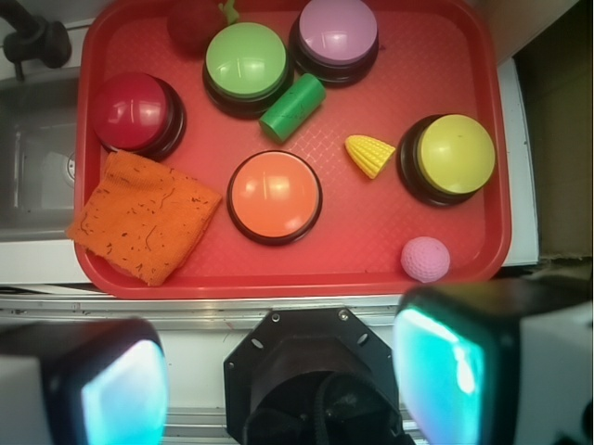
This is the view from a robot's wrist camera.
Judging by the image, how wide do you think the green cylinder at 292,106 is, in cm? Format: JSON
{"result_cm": 2.9}
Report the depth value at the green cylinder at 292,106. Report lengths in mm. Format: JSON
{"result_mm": 261}
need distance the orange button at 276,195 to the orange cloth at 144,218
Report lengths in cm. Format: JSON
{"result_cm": 11.9}
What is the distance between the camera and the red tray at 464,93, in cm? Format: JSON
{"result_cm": 29.6}
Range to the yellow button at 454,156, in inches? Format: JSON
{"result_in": 10.0}
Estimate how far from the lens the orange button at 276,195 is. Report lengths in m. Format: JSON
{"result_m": 0.253}
